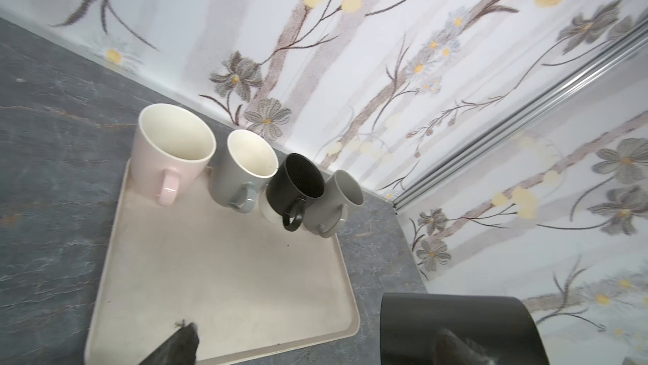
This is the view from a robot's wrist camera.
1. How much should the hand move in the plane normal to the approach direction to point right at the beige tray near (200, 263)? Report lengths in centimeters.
Left by 14.5 cm, down by 11.8 cm
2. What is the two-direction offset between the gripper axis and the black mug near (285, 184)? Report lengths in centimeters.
Left by 4.0 cm, down by 5.6 cm
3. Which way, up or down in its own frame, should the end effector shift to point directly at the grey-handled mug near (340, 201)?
Down
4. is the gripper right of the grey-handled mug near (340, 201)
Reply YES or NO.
NO
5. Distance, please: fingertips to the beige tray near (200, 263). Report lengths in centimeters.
Roughly 26.1 cm
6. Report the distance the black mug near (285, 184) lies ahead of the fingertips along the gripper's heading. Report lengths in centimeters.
Roughly 27.9 cm
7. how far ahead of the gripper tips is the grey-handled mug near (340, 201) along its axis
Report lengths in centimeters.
Roughly 31.5 cm
